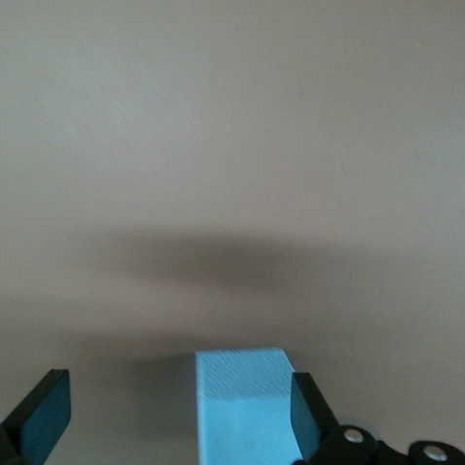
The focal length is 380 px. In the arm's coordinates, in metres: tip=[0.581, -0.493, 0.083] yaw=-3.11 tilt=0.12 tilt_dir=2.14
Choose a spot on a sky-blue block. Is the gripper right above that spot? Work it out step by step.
Sky-blue block: pixel (243, 407)
Going straight down, the gripper lands at: (181, 305)
Gap right in the image ≈ 0.030 m
Gap up in the image ≈ -0.029 m
Image right, in the arm's axes = (cos(yaw), sin(yaw)) = (cos(-3.11), sin(-3.11)) = (-1.000, -0.032)
Image up, in the arm's axes = (-sin(yaw), cos(yaw)) = (0.032, -1.000)
Move = gap right × image right + gap up × image up = 0.030 × (-1.000, -0.032) + (-0.029) × (0.032, -1.000) = (-0.031, 0.028) m
Target = tip + move = (0.581, -0.493) + (-0.031, 0.028) = (0.550, -0.465) m
Distance to move = √((-0.031)² + 0.028²) = 0.042 m
Lined up (within 0.02 m)? 0.042 ≥ 0.02, so no
